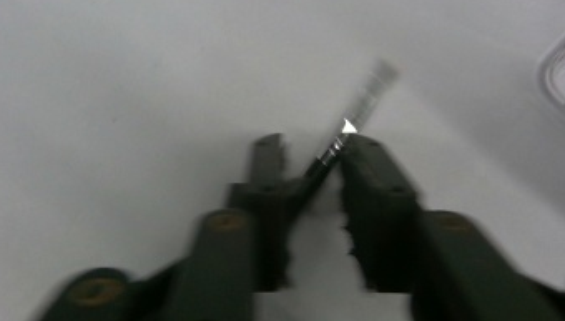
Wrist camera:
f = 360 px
Can you estimate how far the thin dark stick near (356, 113) is from pixel (324, 37) in inches? Digits only.
Answer: 1.0
Say the depth of pixel (115, 85). In inches, please. Digits only.
Answer: 4.4
What's the depth of the thin dark stick near (356, 113) in this frame in inches? Digits only.
Answer: 4.4
What depth does the camera see pixel (113, 49) at in inches? Digits only.
Answer: 4.4
Q: distance between pixel (479, 14) and pixel (280, 17) in inches? Digits only.
Answer: 2.4
Could you work out the distance between pixel (113, 49) and pixel (115, 85) in inches? Digits only.
Answer: 0.5
distance camera pixel (280, 17)
In inches, please. Digits only.
Answer: 4.4
Is pixel (324, 37) at less than 9 inches from the camera?
Answer: yep
